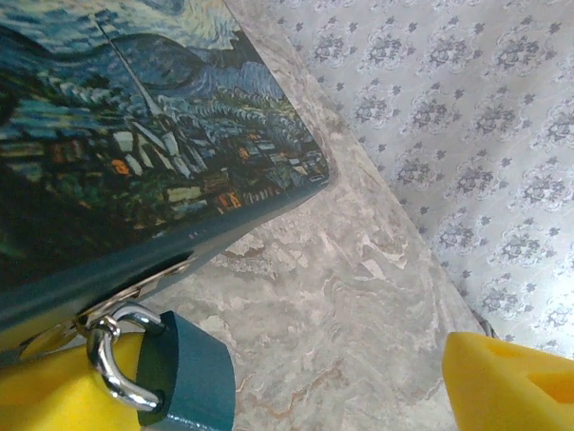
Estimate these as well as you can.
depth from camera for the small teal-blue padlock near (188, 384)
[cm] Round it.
8cm

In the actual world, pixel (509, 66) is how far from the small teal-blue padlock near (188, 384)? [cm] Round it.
57cm

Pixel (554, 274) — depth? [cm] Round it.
52cm

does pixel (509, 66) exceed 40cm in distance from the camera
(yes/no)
Yes

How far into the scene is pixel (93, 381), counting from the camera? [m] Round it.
0.07m

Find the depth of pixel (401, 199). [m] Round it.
0.58m

